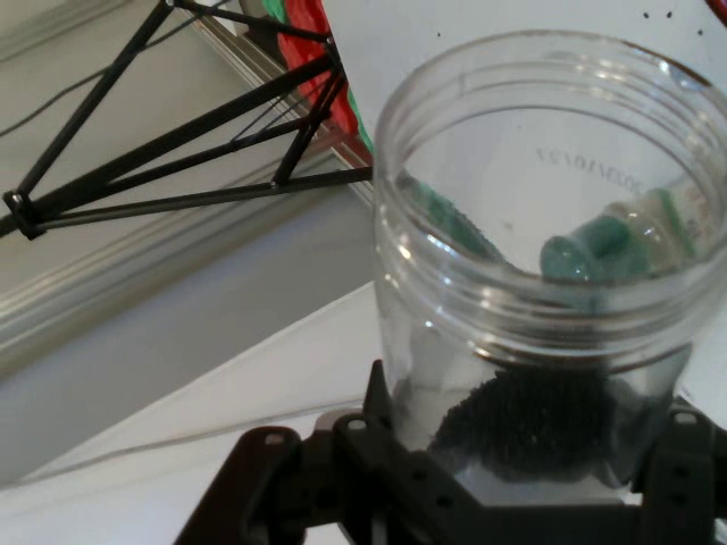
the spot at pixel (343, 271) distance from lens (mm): 987
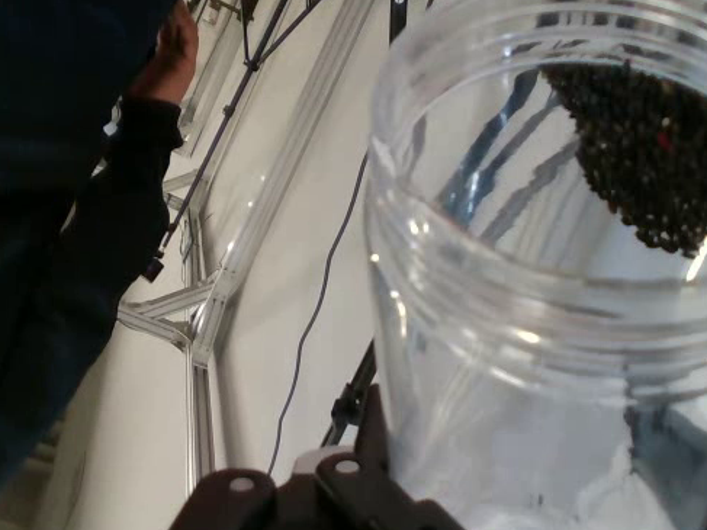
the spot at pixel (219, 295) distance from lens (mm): 3120
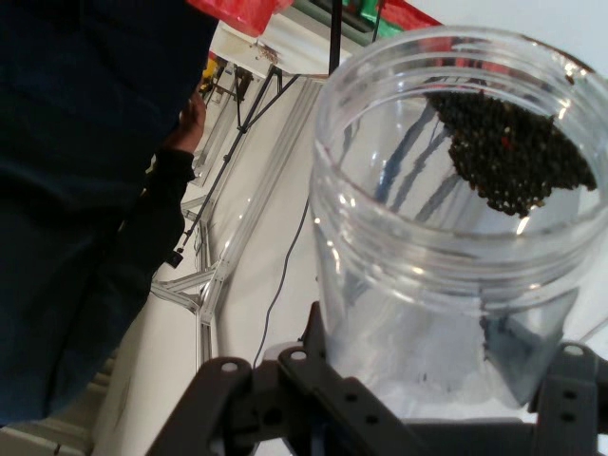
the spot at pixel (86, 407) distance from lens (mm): 4770
